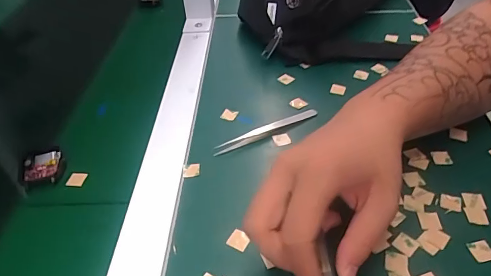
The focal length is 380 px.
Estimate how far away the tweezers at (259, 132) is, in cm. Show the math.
Opposite edges: (214, 153), (315, 110)
True span across the line of sight ≈ 10.8 cm
Apparent span = √((315 - 214)² + (153 - 110)²) = 110 px
Distance = focal length × true span / apparent span = 380 × 10.8 / 110 = 37.3 cm
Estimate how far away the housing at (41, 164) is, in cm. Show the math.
Opposite edges: (22, 166), (66, 166)
True span across the line of sight ≈ 4.0 cm
Apparent span = 66 - 22 = 44 px
Distance = focal length × true span / apparent span = 380 × 4.0 / 44 = 34.5 cm
